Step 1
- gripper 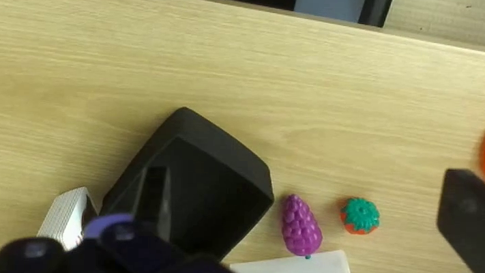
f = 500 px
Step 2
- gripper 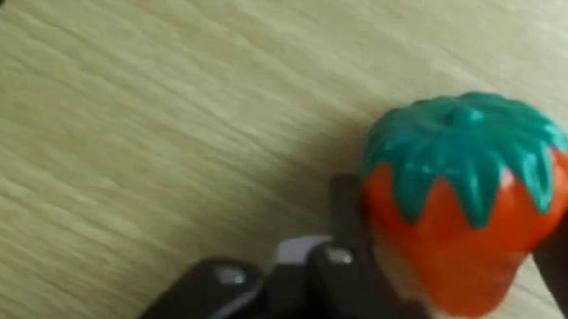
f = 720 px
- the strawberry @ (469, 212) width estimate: 4 cm
